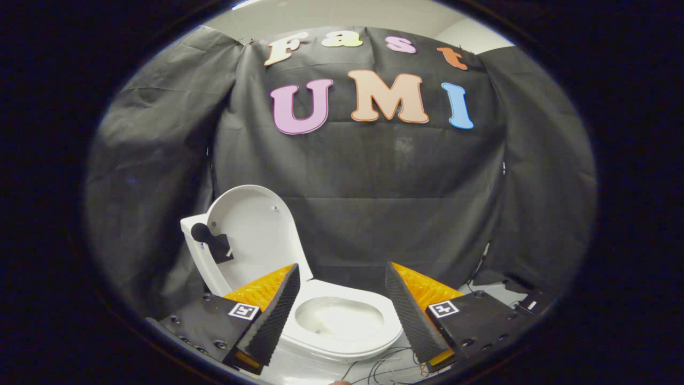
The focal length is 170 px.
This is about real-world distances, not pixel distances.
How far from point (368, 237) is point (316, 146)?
51.0 centimetres

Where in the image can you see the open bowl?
(342, 321)

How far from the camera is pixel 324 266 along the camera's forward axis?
78.5cm

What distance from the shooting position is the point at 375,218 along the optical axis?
755mm

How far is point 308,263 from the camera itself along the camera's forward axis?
785 millimetres

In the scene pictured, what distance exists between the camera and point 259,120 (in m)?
0.69

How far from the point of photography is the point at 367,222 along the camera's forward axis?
0.76 metres

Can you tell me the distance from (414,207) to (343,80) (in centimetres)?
73.5

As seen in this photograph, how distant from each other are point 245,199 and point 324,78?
684 millimetres

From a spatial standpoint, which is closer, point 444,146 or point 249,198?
point 249,198

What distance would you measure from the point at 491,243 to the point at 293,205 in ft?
4.00

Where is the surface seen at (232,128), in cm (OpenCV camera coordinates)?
(-58.3, -41.9, 68.4)

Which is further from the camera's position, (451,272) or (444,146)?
(451,272)

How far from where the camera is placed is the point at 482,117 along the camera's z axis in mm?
621

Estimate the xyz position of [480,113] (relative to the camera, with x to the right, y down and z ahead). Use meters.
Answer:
(0.728, -0.537, 0.615)

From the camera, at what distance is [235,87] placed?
0.64m

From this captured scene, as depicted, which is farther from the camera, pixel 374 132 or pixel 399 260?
pixel 399 260

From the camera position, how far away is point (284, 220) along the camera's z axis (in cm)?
57.3
